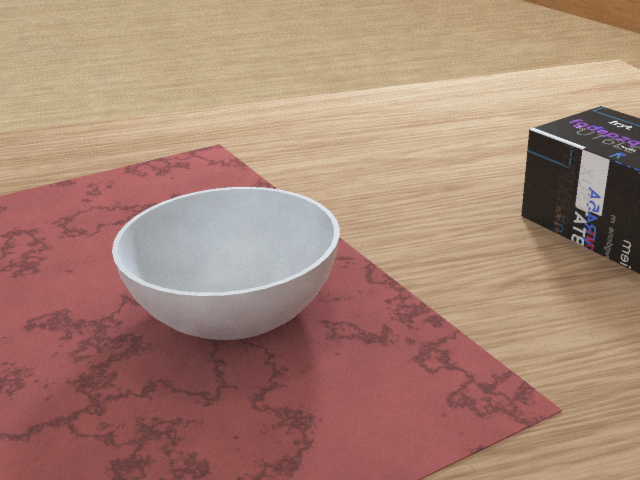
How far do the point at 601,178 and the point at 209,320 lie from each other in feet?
0.876

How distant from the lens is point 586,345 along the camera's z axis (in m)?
0.444

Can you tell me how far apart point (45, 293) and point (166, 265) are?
8.3 cm

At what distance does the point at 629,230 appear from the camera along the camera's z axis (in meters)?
0.502

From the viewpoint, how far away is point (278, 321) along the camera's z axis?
0.434 m

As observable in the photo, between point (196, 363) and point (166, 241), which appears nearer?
point (196, 363)

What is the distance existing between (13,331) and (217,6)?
382.8cm

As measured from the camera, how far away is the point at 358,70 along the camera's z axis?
3022mm

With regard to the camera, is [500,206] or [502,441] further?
[500,206]

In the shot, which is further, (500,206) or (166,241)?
(500,206)

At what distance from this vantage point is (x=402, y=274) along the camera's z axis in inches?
20.36

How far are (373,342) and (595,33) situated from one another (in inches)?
127.75

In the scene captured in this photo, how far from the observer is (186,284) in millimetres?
500

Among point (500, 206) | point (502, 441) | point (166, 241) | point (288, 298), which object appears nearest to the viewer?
point (502, 441)

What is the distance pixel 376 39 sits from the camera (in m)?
3.402

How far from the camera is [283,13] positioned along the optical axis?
12.753ft

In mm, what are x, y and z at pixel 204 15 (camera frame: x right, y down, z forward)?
(-566, -1101, 3914)

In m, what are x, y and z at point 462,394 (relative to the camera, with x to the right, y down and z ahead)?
(0.073, 0.079, 0.410)

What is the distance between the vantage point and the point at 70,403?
0.415 meters

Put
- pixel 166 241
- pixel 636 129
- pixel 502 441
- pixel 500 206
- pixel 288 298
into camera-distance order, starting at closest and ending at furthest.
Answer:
pixel 502 441
pixel 288 298
pixel 166 241
pixel 636 129
pixel 500 206

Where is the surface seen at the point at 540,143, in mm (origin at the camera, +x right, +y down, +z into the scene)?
(150, -66, 544)

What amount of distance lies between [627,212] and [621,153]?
3.8 centimetres

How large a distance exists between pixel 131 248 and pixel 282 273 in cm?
9.5
